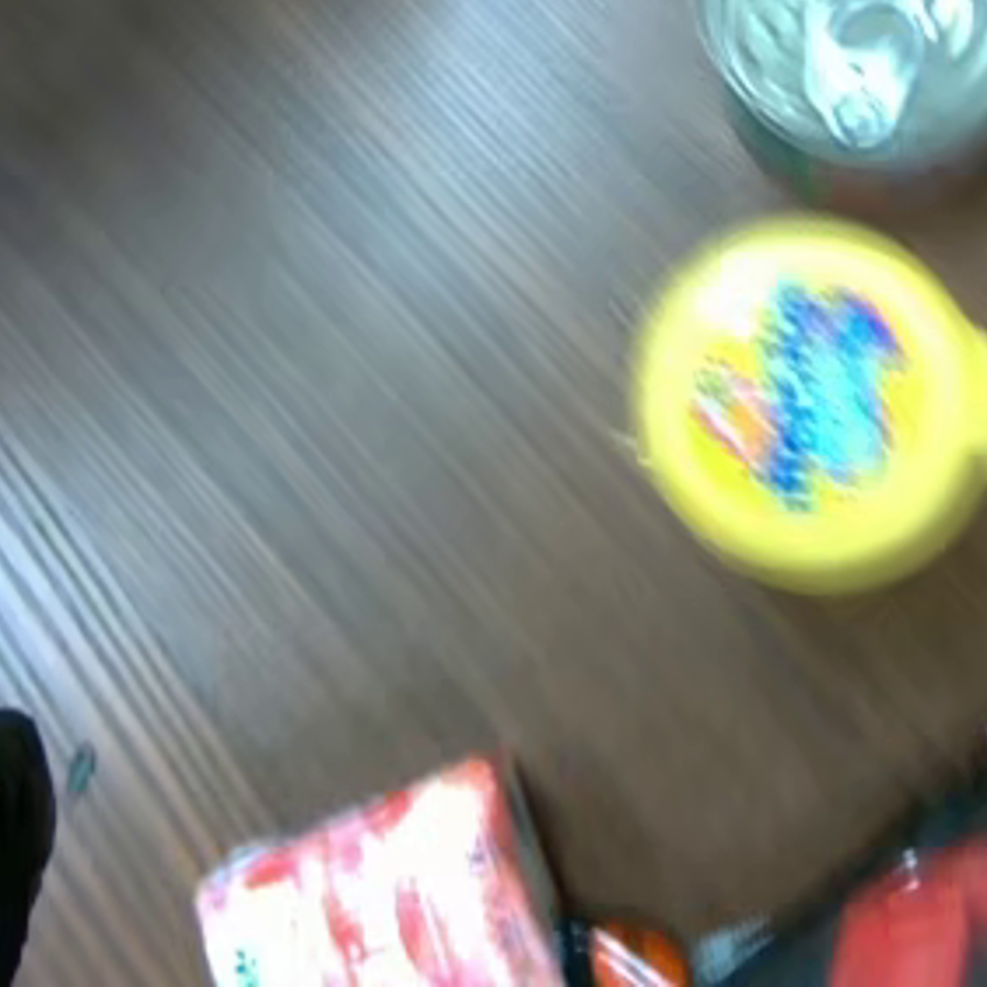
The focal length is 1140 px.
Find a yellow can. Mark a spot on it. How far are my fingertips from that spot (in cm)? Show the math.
Where the fingertips would meet: pixel (596, 770), depth ≈ 9.5 cm
Yellow can: pixel (824, 386), depth ≈ 17.2 cm
Forward = object depth − fingertip depth = 17.2 − 9.5 = 7.7 cm
Right of the fingertips ≈ 3.4 cm
Down from the fingertips ≈ -3.0 cm
Total distance = √(forward² + right² + down²) = √(7.7² + 3.4² + (-3.0)²) = 8.9 cm
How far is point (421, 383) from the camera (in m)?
0.283
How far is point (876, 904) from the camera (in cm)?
24.1
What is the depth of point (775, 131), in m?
0.250
